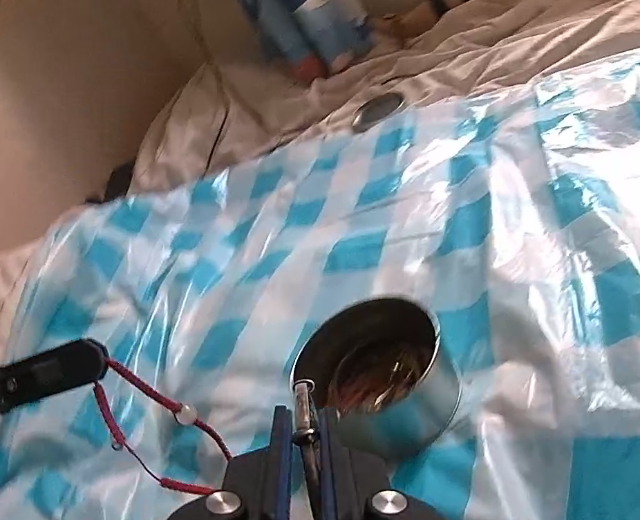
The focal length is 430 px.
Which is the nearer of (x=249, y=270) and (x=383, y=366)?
(x=383, y=366)

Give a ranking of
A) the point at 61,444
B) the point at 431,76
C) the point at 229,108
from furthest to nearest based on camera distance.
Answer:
the point at 229,108 → the point at 431,76 → the point at 61,444

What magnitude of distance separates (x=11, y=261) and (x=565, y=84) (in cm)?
74.9

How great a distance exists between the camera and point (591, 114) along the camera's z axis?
0.338 metres

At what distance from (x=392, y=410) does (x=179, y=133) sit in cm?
75.8

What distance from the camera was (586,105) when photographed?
1.169ft

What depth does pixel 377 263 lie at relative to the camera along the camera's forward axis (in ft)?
1.229

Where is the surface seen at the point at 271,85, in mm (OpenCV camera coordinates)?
(-103, -387, 879)

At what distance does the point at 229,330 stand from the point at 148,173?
0.527 metres

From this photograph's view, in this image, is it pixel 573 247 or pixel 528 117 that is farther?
pixel 528 117

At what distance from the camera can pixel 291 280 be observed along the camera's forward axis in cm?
41.0

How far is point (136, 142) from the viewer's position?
1.049 meters

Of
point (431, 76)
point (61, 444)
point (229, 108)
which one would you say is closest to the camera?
point (61, 444)

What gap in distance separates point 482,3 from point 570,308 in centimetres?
76.5

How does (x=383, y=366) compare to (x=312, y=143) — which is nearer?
(x=383, y=366)

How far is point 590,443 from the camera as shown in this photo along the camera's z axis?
0.524 ft

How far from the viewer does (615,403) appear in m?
0.164

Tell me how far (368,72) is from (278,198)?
0.378 m

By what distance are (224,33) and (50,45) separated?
1.560ft

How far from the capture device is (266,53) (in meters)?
0.927

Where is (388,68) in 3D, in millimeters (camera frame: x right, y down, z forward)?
(134, -374, 761)

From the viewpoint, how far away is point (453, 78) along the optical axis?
2.018ft

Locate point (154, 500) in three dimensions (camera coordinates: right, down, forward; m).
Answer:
(-0.138, 0.195, 0.291)
